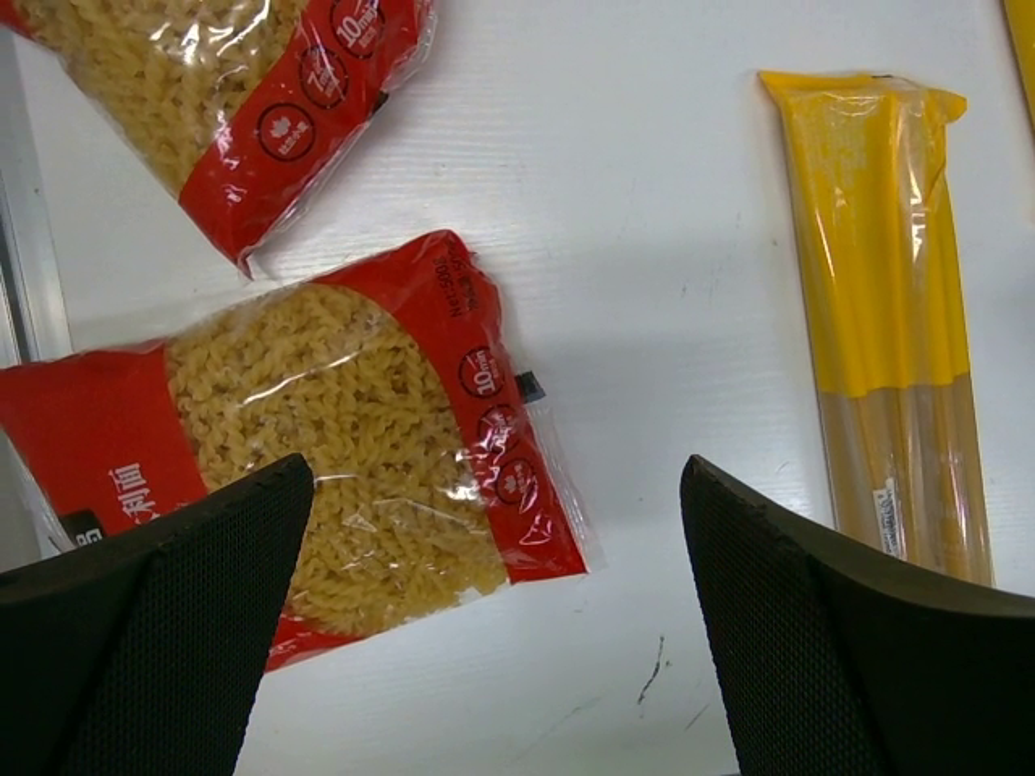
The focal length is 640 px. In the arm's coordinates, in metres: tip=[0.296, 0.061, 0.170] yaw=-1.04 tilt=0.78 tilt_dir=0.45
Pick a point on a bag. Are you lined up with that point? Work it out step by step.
Bag: at (372, 371)
Going straight down, the gripper lands at: (482, 400)
Error right in the image: about -0.045 m
Error up in the image: about 0.014 m
Image right, in the arm's axes = (cos(yaw), sin(yaw)) = (cos(-1.04), sin(-1.04)) = (0.506, -0.862)
Image up, in the arm's axes = (-sin(yaw), cos(yaw)) = (0.862, 0.506)
Move = error right * image right + error up * image up = -0.045 * (0.506, -0.862) + 0.014 * (0.862, 0.506) = (-0.011, 0.046) m
Target = tip + move = (0.296, 0.061) + (-0.011, 0.046) = (0.285, 0.107) m
Length of the move = sqrt((-0.011)^2 + 0.046^2) = 0.047 m
Lined up (within 0.02 m)? 0.047 >= 0.02, so no
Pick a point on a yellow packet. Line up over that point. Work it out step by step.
Yellow packet: at (864, 136)
Going straight down, the gripper lands at: (482, 400)
Error right in the image: about 0.169 m
Error up in the image: about 0.116 m
Image right, in the arm's axes = (cos(yaw), sin(yaw)) = (cos(-1.04), sin(-1.04)) = (0.506, -0.862)
Image up, in the arm's axes = (-sin(yaw), cos(yaw)) = (0.862, 0.506)
Move = error right * image right + error up * image up = 0.169 * (0.506, -0.862) + 0.116 * (0.862, 0.506) = (0.186, -0.087) m
Target = tip + move = (0.296, 0.061) + (0.186, -0.087) = (0.482, -0.026) m
Length of the move = sqrt(0.186^2 + (-0.087)^2) = 0.205 m
Lined up to begin with (within 0.02 m)? 0.205 >= 0.02, so no
